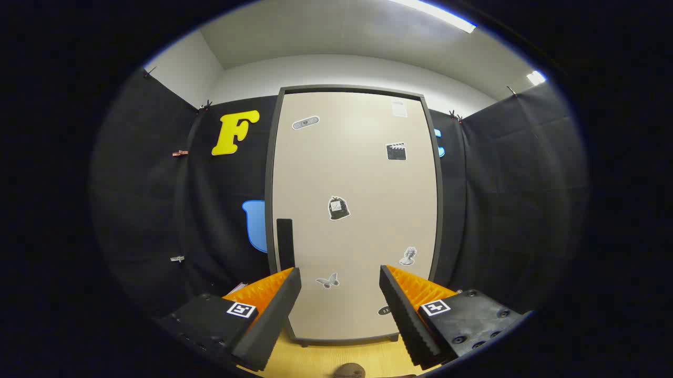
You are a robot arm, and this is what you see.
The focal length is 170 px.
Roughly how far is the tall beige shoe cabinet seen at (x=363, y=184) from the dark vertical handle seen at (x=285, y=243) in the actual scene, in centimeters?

20.4 centimeters.

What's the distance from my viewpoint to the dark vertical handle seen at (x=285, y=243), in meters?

0.315 meters.

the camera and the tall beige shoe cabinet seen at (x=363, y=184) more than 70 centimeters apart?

No.

